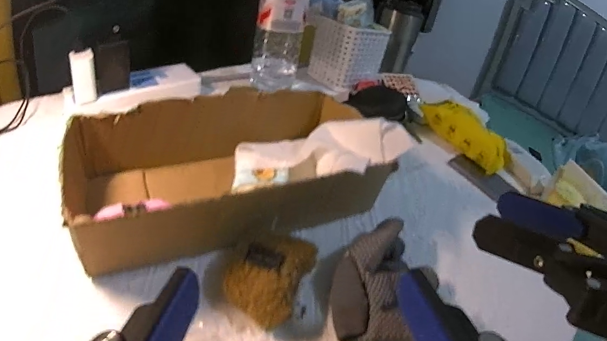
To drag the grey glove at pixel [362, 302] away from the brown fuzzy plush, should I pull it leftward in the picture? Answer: no
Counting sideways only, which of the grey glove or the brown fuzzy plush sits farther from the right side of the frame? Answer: the brown fuzzy plush
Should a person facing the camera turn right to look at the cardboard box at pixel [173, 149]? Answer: yes
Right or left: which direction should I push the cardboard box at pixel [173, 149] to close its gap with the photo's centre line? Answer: right
